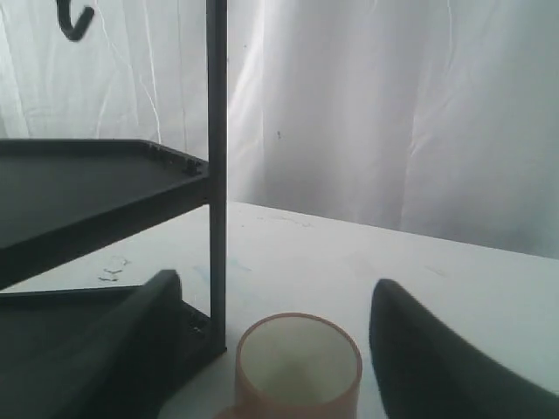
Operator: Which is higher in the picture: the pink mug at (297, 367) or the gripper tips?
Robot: the gripper tips
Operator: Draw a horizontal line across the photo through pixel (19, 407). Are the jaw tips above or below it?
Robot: above
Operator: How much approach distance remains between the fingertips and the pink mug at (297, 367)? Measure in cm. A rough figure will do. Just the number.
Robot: 12
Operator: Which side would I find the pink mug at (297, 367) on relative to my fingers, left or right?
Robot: right
